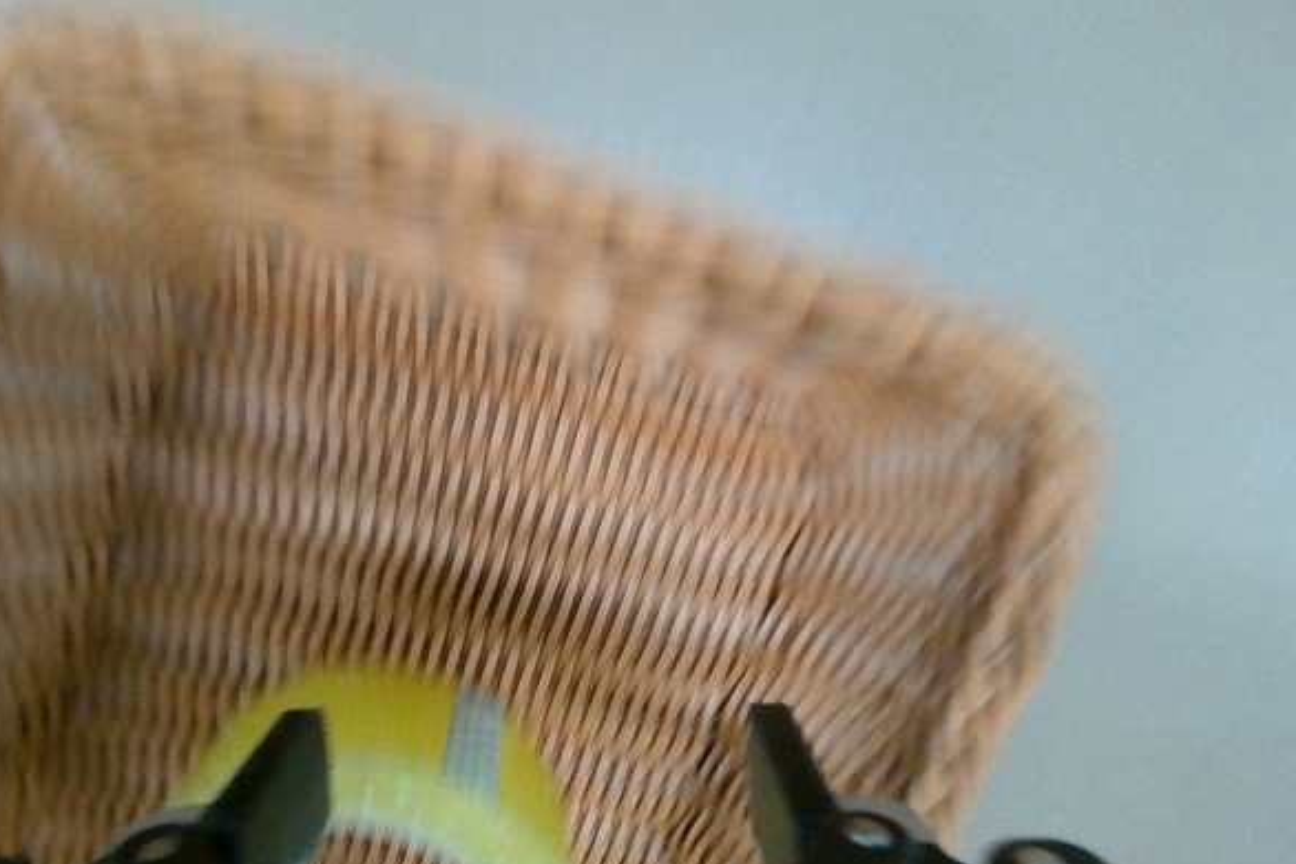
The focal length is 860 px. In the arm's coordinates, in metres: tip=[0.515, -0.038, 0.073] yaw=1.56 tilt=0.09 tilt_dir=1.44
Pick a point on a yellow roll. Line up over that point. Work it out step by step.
Yellow roll: pixel (401, 774)
Spot straight below the gripper: (529, 612)
Offset right in the image: about -0.030 m
Offset up in the image: about -0.021 m
Image right, in the arm's axes = (cos(yaw), sin(yaw)) = (cos(1.56), sin(1.56)) = (0.011, 1.000)
Image up, in the arm's axes = (-sin(yaw), cos(yaw)) = (-1.000, 0.011)
Move = offset right * image right + offset up * image up = -0.030 * (0.011, 1.000) + (-0.021) * (-1.000, 0.011) = (0.021, -0.030) m
Target = tip + move = (0.515, -0.038) + (0.021, -0.030) = (0.536, -0.068) m
Distance to move = sqrt(0.021^2 + (-0.030)^2) = 0.037 m
Lined up before the move (within 0.02 m)? 0.037 >= 0.02, so no
